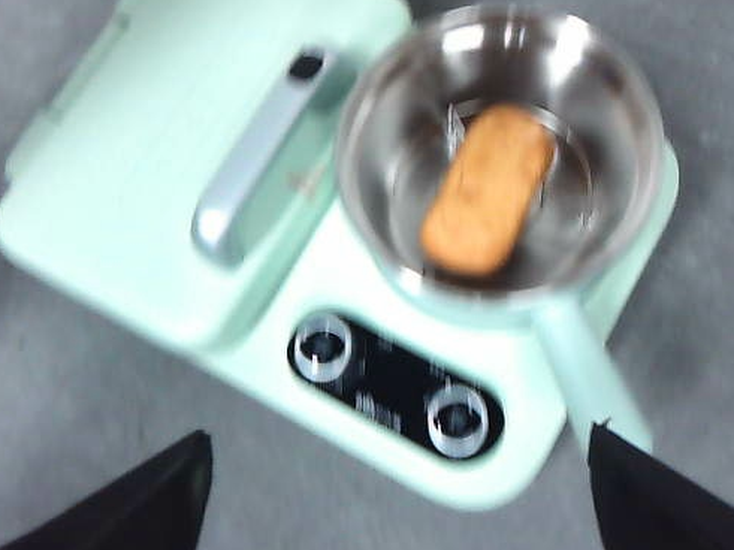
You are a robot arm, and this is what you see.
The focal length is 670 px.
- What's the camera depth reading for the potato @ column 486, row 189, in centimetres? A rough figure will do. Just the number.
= 32
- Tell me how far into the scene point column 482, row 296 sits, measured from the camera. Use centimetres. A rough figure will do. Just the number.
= 30
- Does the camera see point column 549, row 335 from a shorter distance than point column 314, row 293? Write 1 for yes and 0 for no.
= 1
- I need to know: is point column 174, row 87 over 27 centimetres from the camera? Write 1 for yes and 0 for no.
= 1
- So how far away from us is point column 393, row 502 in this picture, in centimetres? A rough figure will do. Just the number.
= 42
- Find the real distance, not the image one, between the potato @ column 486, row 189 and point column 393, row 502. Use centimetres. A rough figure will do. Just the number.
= 21
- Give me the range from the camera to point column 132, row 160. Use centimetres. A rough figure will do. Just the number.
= 40
